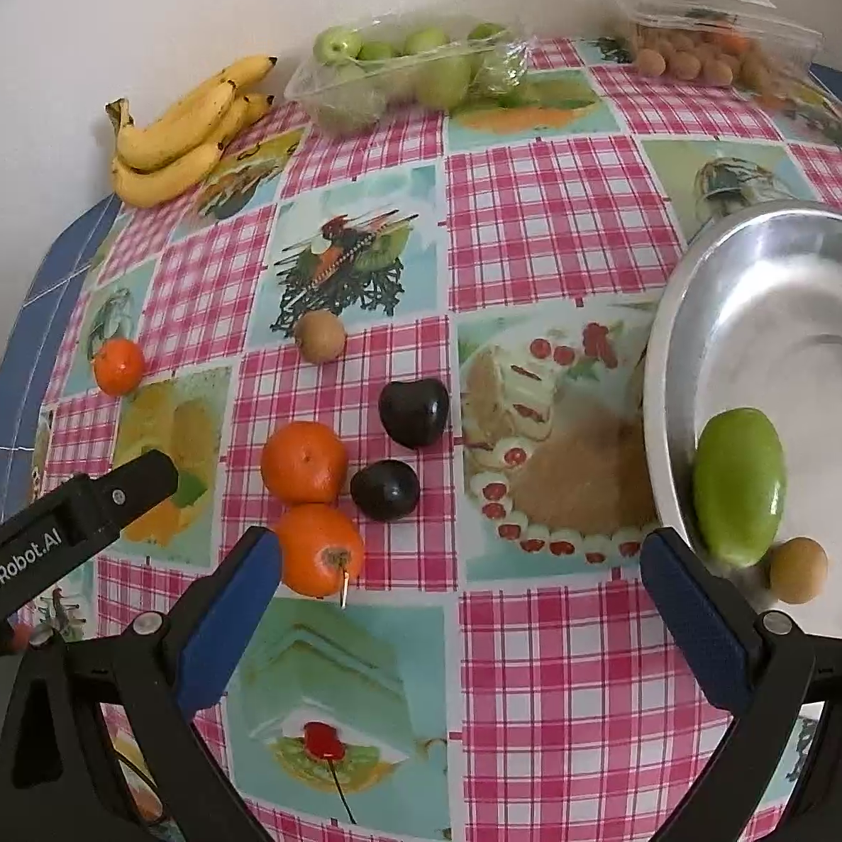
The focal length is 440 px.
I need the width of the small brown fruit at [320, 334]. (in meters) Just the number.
0.023
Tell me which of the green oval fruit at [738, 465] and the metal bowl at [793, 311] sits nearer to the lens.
green oval fruit
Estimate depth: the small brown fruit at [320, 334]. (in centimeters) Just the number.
18.8
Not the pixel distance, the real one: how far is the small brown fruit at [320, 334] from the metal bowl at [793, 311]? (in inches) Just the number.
8.9
